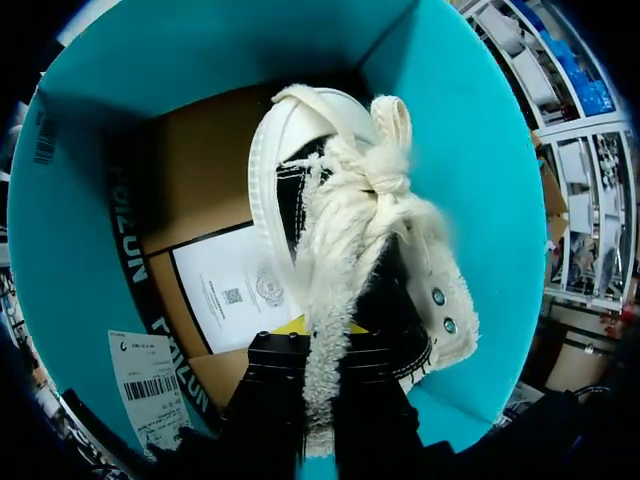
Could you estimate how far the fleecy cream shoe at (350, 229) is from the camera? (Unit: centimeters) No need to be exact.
Roughly 9 centimeters.
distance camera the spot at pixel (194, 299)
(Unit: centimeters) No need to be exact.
About 17 centimeters.
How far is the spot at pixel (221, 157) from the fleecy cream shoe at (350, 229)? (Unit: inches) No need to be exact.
Somewhere around 6 inches.
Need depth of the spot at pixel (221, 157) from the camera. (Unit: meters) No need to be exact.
The spot at pixel (221, 157) sits about 0.17 meters away.
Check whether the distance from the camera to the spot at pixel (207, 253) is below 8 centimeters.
no
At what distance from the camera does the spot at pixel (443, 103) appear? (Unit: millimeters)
That's 102 millimeters.
